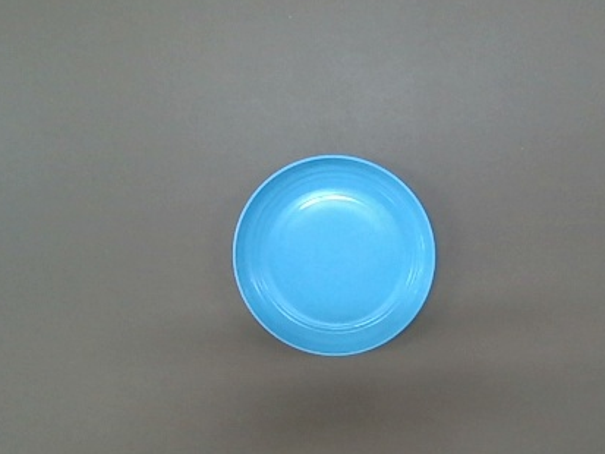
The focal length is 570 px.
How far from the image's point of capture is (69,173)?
0.599 meters

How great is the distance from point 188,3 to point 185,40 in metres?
0.034

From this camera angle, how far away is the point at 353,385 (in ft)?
1.915

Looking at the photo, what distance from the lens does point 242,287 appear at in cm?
56.2

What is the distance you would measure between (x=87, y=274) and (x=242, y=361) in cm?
18.2

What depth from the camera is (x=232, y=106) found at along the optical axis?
57.7cm

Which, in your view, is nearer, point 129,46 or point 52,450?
point 129,46

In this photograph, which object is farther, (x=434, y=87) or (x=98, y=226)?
(x=98, y=226)

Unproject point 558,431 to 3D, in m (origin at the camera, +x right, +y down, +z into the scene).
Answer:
(0.272, 0.217, 0.563)

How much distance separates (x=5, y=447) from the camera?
62.9cm

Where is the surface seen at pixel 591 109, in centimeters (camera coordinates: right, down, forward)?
(28.3, -11.6, 54.0)

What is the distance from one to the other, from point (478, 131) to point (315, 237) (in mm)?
192

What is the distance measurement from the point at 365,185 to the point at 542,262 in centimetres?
19.7

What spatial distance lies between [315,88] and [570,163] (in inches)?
10.33

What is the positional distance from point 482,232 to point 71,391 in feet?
1.520

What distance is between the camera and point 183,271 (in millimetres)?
594

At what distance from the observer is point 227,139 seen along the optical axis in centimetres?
58.0

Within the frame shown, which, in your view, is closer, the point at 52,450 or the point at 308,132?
the point at 308,132

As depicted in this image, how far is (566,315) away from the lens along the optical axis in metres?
0.555

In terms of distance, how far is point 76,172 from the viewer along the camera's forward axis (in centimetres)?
59.8

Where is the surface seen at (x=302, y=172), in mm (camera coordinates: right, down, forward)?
(1, -52, 562)
